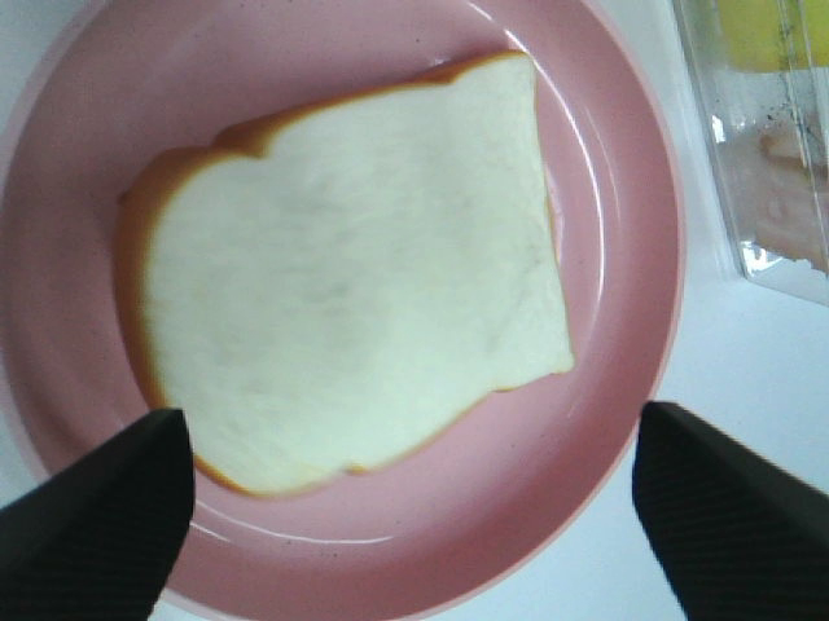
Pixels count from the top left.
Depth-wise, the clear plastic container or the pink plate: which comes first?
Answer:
the pink plate
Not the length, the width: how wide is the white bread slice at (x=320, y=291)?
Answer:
12.8 centimetres
